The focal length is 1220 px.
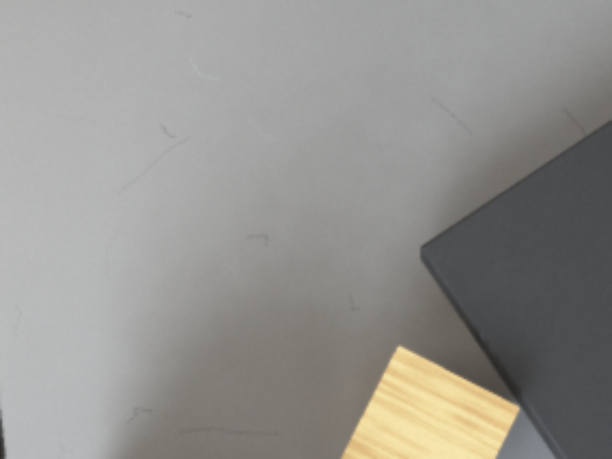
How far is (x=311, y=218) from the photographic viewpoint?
35.5 centimetres

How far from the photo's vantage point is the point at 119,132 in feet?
1.20

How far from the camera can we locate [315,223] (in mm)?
355

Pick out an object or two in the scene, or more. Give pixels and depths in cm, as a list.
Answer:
- block [427,438]: 30.8 cm

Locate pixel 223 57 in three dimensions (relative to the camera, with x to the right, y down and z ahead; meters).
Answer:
(-0.024, -0.051, 0.366)

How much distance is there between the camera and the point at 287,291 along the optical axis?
1.156 feet

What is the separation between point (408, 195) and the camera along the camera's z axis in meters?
0.35

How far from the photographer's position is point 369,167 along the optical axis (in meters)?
0.36

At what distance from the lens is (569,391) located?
0.32m

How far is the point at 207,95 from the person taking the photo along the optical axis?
1.195ft
